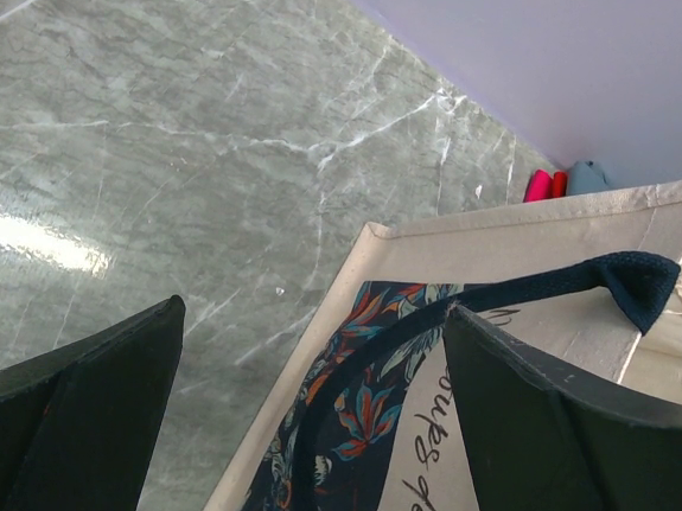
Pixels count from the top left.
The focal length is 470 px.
Operator: Of the two, the surface at (396, 26) and the surface at (272, 133), which one is farther back?
Robot: the surface at (396, 26)
Operator: Estimate the true distance between the surface at (497, 170) and the surface at (25, 167). Give it in m.
Robot: ~0.442m
Operator: Give me the difference in range between the surface at (528, 172) and the surface at (208, 343), the first being farther. Give it in m.
Robot: ~0.205m
Operator: How far is the surface at (208, 343) from the surface at (528, 172), in m?
Robot: ~0.412m
Operator: What is the distance between the camera and the surface at (25, 167), in m?
Robot: ~0.287m
Operator: Work out how far the surface at (210, 445) is from the camera's viewpoint. Give it in m.
Robot: ~0.340m
